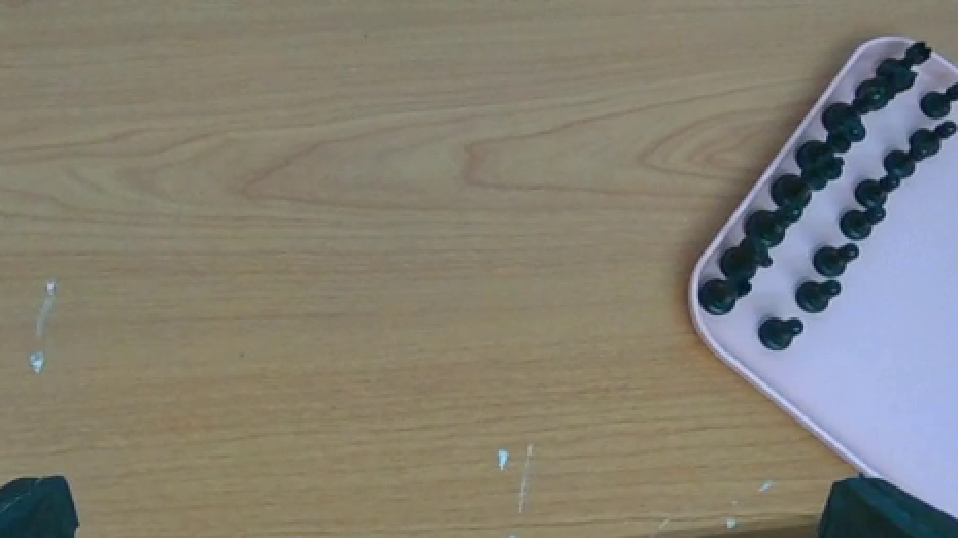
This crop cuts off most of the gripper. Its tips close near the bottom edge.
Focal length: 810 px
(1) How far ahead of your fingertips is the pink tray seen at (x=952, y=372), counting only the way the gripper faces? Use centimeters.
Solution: 25.6
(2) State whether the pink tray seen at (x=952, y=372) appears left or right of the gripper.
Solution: right
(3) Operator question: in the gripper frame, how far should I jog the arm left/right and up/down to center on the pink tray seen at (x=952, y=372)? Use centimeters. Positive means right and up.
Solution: [24.6, -15.2]
